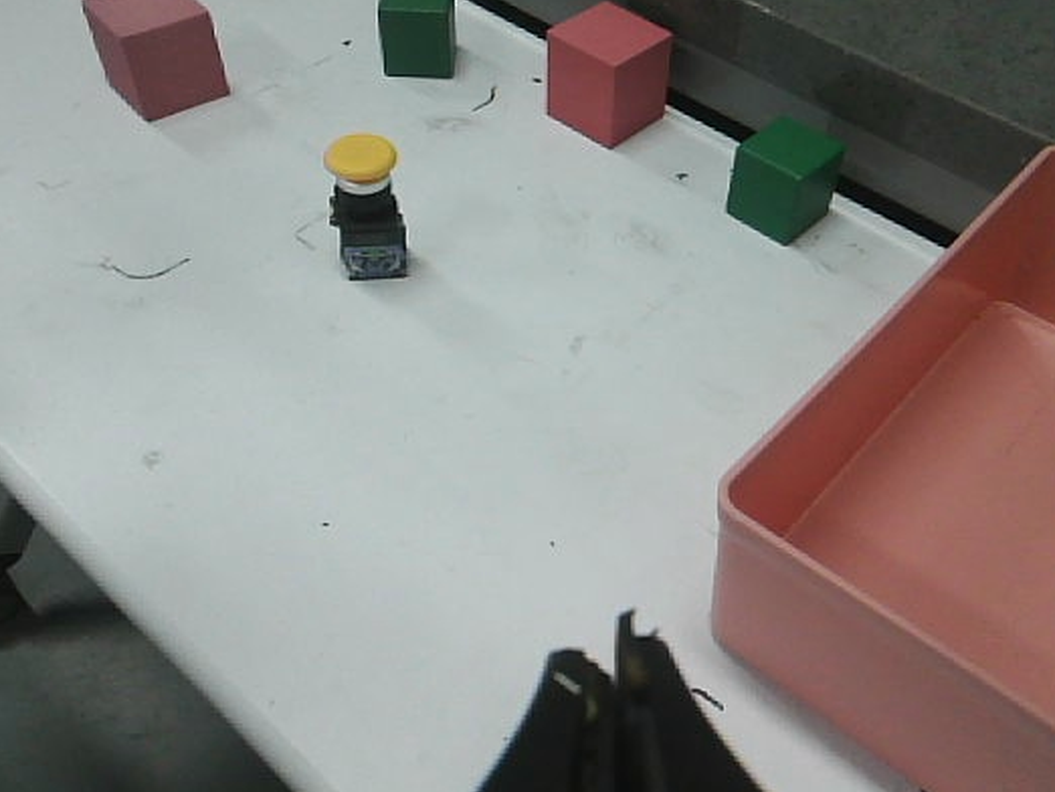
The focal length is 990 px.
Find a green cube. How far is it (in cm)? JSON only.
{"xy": [789, 162], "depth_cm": 58.8}
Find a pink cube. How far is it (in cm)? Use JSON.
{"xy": [609, 55], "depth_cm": 63.2}
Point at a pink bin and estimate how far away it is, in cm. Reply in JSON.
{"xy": [983, 544], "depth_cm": 47.7}
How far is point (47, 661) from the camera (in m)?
1.206
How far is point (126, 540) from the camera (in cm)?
45.5
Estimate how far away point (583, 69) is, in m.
0.643
